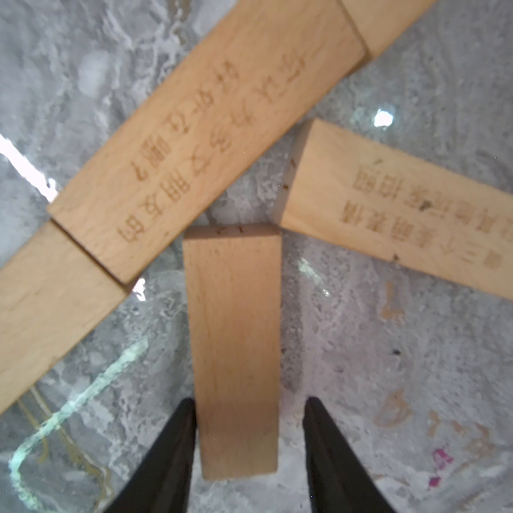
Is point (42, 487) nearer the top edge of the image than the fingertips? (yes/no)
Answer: No.
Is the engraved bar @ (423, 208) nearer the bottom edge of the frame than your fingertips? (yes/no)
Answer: No.
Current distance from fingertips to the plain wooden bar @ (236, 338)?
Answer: Estimated at 34 mm.
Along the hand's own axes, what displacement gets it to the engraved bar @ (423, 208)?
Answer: It's 44 mm to the right, 64 mm up and 7 mm forward.
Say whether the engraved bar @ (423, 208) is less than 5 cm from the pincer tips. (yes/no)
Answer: No
